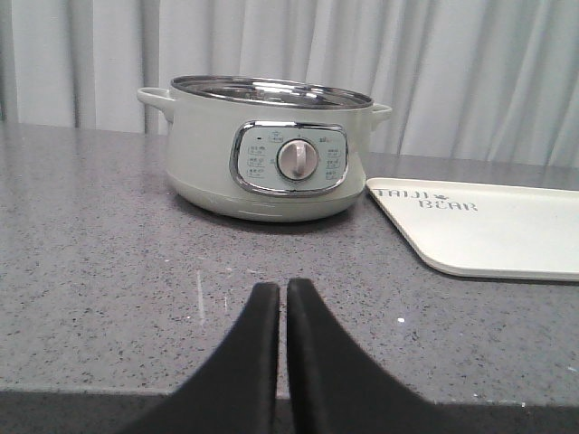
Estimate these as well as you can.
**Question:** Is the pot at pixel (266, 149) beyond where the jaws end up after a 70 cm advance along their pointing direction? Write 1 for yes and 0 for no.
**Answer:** 0

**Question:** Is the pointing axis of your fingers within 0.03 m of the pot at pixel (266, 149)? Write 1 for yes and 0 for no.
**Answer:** 0

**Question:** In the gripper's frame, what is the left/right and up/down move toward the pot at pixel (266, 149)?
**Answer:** left: 0.7 cm / down: 4.4 cm

